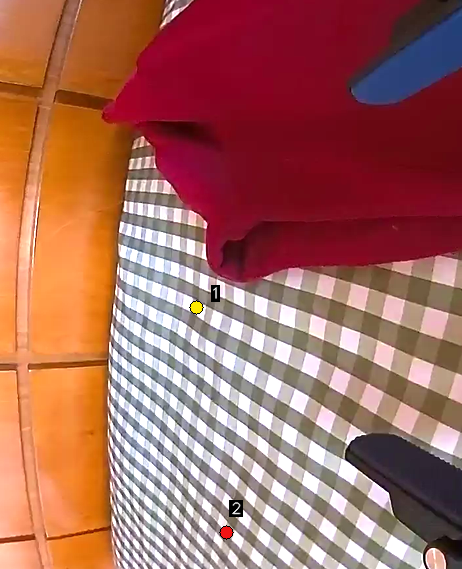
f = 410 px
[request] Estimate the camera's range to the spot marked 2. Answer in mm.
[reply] 343
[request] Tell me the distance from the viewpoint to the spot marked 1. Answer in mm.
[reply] 396
